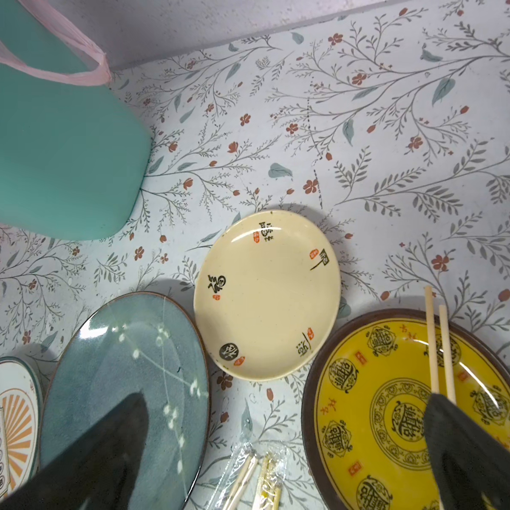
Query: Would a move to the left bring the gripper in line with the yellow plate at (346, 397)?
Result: no
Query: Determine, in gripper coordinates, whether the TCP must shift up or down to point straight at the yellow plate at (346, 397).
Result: down
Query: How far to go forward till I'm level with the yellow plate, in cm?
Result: roughly 9.3 cm
